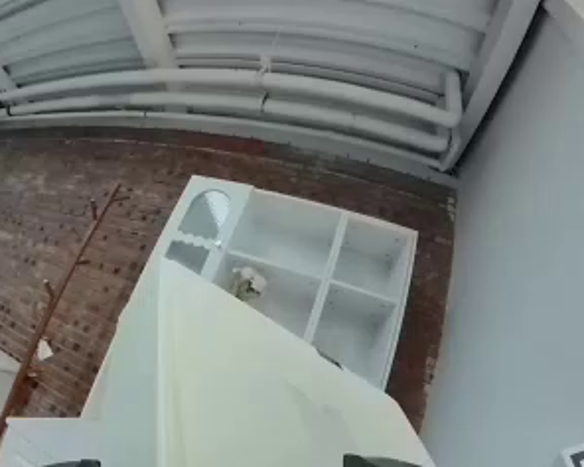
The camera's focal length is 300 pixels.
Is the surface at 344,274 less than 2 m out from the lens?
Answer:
Yep.
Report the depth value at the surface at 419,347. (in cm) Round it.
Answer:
Around 132 cm.
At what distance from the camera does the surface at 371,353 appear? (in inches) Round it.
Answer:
Around 46 in.
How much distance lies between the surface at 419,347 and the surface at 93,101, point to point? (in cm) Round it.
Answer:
Around 259 cm.
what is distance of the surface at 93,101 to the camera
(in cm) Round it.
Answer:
Around 189 cm.
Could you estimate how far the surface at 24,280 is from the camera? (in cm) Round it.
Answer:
Around 141 cm.
